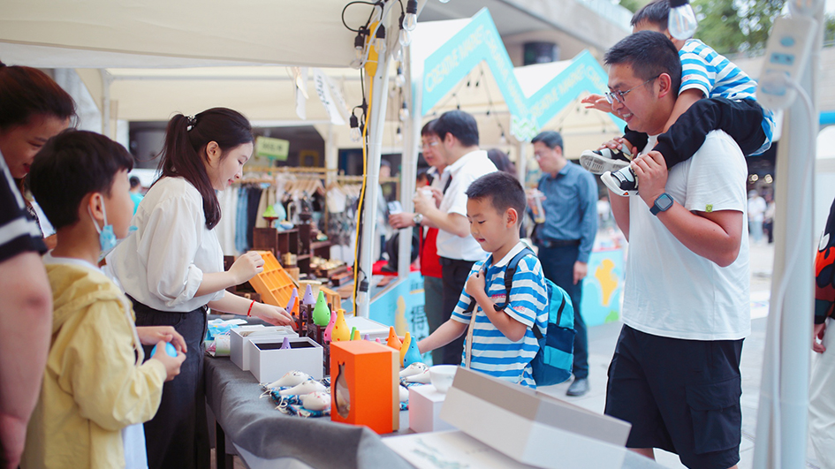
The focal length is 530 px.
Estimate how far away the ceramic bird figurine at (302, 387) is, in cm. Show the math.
Edges: (279, 393), (325, 387)
Physical size ~ 13.2 cm
Apparent size = sqrt((325 - 279)**2 + (393 - 387)**2) = 46 px
Distance from the camera = focal length * physical size / apparent size = 530 * 13.2 / 46 = 152.1 cm
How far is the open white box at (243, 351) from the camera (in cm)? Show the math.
Edges: (230, 336), (297, 336)
Physical size ~ 24.9 cm
Apparent size = 297 - 230 = 67 px
Distance from the camera = focal length * physical size / apparent size = 530 * 24.9 / 67 = 197.0 cm
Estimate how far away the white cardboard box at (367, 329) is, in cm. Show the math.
Edges: (345, 320), (387, 335)
Physical size ~ 17.7 cm
Apparent size = sqrt((387 - 345)**2 + (335 - 320)**2) = 45 px
Distance from the camera = focal length * physical size / apparent size = 530 * 17.7 / 45 = 208.5 cm
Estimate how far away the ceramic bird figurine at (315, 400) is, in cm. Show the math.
Edges: (300, 398), (330, 398)
Physical size ~ 8.2 cm
Apparent size = 330 - 300 = 30 px
Distance from the camera = focal length * physical size / apparent size = 530 * 8.2 / 30 = 144.9 cm
